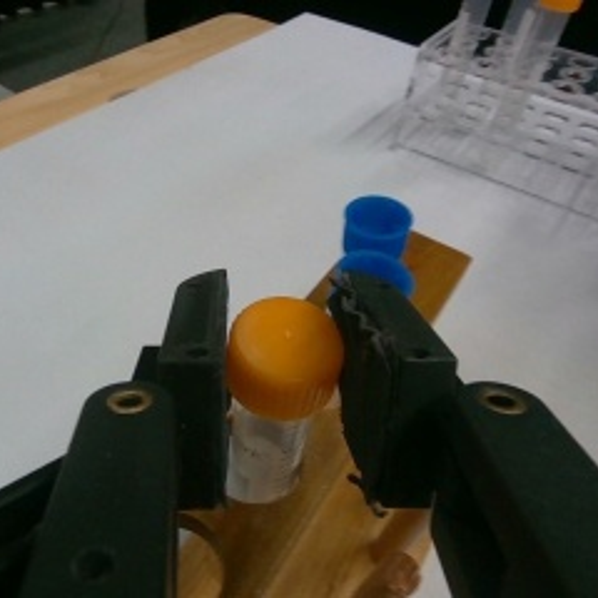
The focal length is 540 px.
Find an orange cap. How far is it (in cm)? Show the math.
Position in the image: (285, 340)
Opposite edges: (285, 297), (285, 419)
Apparent span = 419 - 297 = 122 px
Real span ≈ 2.0 cm
Depth = focal length × real span / apparent span = 540 × 2.0 / 122 = 8.9 cm
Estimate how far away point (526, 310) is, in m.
0.28
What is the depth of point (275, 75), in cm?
47.2
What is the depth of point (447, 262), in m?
0.18
